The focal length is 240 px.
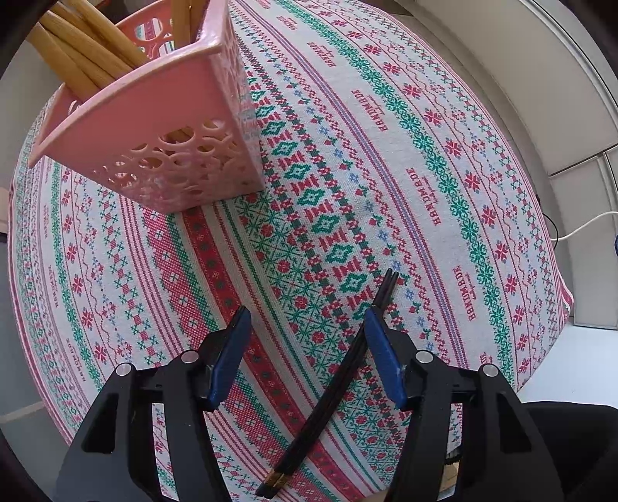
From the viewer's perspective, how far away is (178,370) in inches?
2.72

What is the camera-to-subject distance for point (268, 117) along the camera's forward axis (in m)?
0.153

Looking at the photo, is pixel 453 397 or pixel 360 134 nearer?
pixel 453 397

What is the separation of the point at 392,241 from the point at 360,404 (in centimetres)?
11.4

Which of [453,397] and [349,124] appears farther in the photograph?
[349,124]

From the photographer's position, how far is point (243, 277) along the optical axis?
0.472 feet

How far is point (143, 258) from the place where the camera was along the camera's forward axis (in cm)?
14.3

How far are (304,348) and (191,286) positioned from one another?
0.275 ft

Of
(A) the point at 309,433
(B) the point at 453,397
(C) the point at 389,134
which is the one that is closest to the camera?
(B) the point at 453,397

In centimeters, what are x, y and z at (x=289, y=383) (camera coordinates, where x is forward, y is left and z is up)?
(13.9, 1.3, -8.5)

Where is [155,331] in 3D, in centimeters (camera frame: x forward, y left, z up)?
(13.9, 11.0, -5.6)

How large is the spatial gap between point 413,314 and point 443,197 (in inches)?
3.38

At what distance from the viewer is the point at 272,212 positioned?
0.485 ft

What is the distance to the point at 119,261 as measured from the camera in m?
0.142

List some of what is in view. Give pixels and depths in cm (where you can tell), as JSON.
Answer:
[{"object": "patterned tablecloth", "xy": [444, 162], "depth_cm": 15.3}, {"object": "pink perforated basket", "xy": [162, 128]}]

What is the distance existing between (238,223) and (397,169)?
11.3cm

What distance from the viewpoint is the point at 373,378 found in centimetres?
13.9

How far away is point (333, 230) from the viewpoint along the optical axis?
5.76 inches
